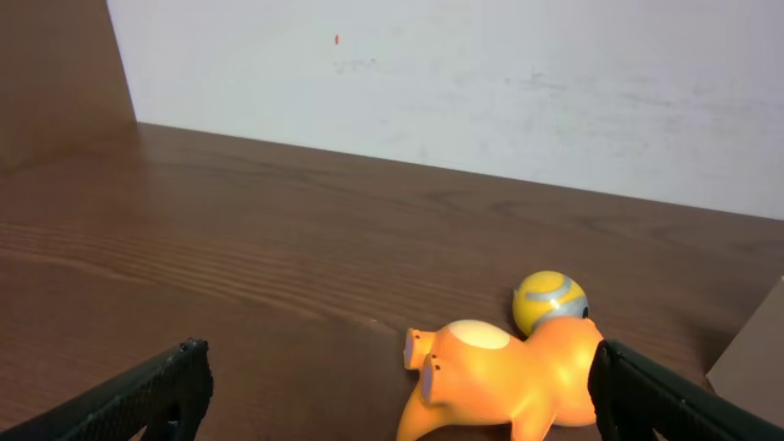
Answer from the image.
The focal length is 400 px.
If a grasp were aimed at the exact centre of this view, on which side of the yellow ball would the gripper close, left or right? Left.
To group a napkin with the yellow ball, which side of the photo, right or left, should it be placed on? Right.
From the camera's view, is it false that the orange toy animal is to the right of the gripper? No.
